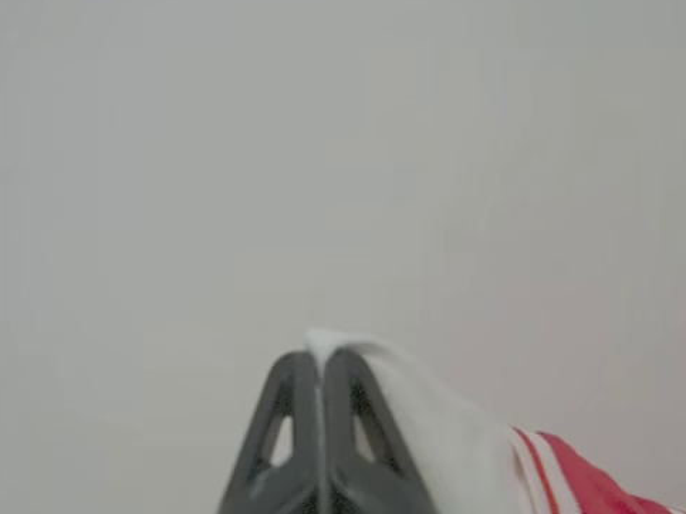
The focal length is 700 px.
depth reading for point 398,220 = 37.9 centimeters
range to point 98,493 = 36.4 centimeters
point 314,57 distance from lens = 36.8 centimeters
